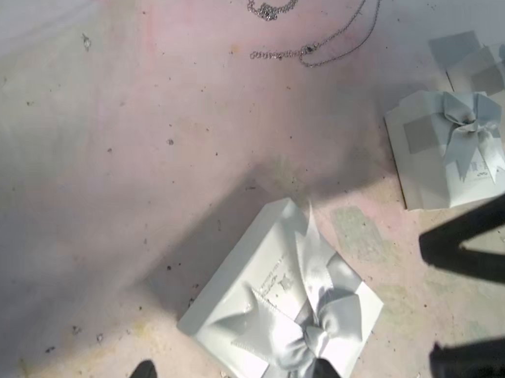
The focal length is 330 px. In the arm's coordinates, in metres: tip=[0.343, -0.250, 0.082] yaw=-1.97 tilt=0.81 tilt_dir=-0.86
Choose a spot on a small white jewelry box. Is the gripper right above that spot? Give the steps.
Small white jewelry box: pixel (247, 295)
Going straight down, the gripper lands at: (193, 338)
Offset right in the picture: about 0.022 m
Offset up in the picture: about 0.015 m
Picture right, in the arm's axes = (cos(yaw), sin(yaw)) = (cos(-1.97), sin(-1.97)) = (-0.389, -0.921)
Picture up, in the arm's axes = (-sin(yaw), cos(yaw)) = (0.921, -0.389)
Move = offset right * picture right + offset up * picture up = 0.022 * (-0.389, -0.921) + 0.015 * (0.921, -0.389) = (0.005, -0.026) m
New position = tip + move = (0.343, -0.250) + (0.005, -0.026) = (0.348, -0.276) m
Distance to move = sqrt(0.005^2 + (-0.026)^2) = 0.026 m
Lined up (within 0.02 m)? 0.026 >= 0.02, so no
